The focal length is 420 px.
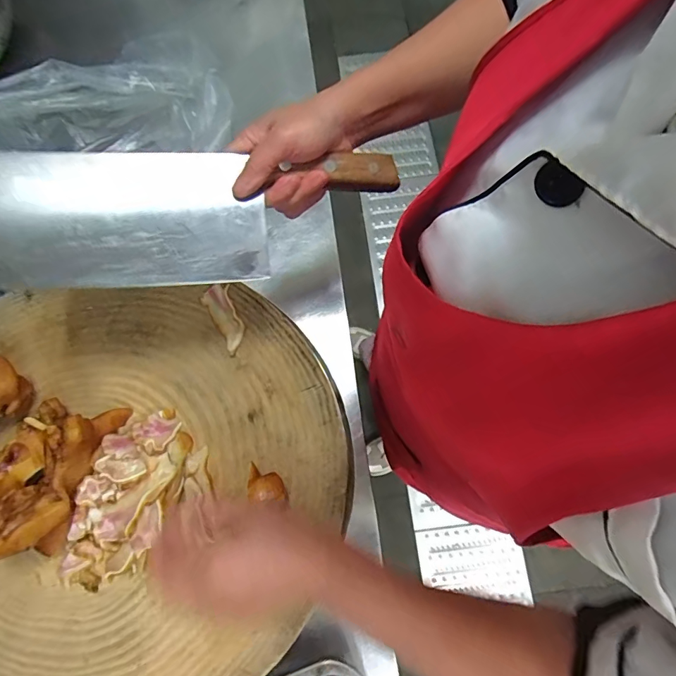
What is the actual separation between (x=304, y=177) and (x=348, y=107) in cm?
6.8

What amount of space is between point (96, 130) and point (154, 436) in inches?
17.96

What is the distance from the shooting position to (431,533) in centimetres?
124.2

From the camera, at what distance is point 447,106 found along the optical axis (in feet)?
1.29

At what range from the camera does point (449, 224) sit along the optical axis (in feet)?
0.72

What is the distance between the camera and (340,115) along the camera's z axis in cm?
35.6

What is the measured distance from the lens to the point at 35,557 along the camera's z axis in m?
0.39

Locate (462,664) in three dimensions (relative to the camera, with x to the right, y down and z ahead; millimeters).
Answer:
(72, 190, 249)

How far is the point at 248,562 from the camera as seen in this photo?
11.46 inches

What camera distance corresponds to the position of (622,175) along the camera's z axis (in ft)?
0.46

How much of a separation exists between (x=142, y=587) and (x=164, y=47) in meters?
0.63

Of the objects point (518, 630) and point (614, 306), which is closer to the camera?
point (614, 306)

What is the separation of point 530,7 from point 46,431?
0.47m

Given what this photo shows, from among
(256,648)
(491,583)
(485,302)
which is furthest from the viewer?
(491,583)

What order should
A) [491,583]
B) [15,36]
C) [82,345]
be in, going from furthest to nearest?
[491,583] → [15,36] → [82,345]

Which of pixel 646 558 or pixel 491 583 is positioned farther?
pixel 491 583

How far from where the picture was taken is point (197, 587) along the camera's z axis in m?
0.28

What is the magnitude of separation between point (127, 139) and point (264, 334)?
0.40 m

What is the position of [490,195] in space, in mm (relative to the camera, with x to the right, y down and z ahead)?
(73, -68, 208)

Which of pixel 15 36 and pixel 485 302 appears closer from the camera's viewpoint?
pixel 485 302

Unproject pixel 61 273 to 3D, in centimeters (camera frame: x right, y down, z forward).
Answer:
(-22.6, -5.3, 33.3)

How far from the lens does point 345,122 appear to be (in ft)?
1.18
